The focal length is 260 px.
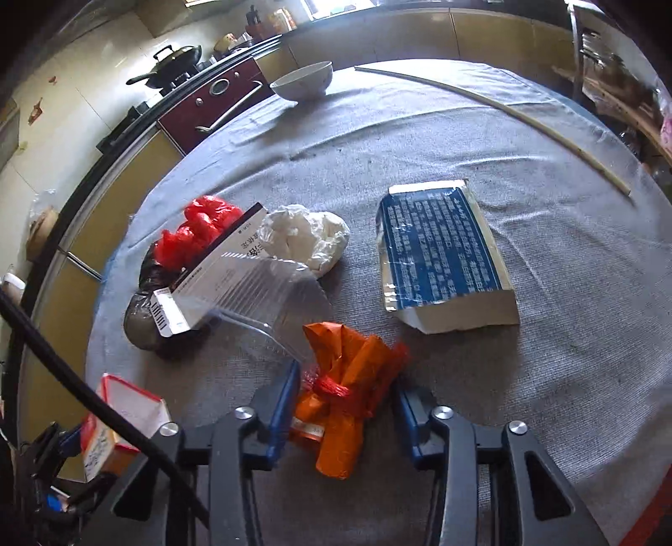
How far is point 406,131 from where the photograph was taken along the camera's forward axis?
8.68 inches

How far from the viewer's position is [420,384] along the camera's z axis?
12.0cm

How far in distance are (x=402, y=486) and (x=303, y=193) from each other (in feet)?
0.760

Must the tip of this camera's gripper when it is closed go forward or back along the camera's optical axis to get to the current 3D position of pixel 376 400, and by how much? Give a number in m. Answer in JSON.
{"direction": "back", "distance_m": 0.024}

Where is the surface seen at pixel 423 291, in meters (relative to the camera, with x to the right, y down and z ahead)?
(0.033, -0.002, 0.097)

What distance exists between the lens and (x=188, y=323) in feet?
0.532

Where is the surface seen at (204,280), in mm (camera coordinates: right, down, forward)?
(-100, -12, 173)

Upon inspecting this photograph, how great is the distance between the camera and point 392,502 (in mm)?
96

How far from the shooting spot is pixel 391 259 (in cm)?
10.6

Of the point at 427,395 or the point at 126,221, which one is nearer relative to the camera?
the point at 427,395

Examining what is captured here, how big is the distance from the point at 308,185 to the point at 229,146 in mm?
276

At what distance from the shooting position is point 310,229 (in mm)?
152

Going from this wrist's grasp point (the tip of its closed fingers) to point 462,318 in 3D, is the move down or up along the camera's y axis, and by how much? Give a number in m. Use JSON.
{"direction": "up", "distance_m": 0.027}

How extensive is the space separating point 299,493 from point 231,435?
81 millimetres

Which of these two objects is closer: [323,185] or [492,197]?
[492,197]

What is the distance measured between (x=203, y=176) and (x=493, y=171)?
1.307 feet

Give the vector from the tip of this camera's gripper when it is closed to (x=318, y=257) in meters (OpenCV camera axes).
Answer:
(-0.014, -0.060, 0.020)

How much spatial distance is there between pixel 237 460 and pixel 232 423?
0.054 feet

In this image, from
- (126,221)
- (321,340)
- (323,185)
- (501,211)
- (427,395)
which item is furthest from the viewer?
(126,221)

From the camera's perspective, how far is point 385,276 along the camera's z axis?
0.341ft

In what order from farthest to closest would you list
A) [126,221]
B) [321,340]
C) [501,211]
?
[126,221] > [501,211] > [321,340]

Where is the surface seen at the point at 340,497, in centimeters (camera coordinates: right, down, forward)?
(0.0, 10.4, 10.5)

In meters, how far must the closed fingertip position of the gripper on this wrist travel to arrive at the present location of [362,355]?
0.028

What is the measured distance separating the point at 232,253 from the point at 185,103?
29.90 inches

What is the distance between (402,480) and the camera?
100 mm

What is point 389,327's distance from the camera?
139mm

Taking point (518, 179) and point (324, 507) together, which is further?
point (518, 179)
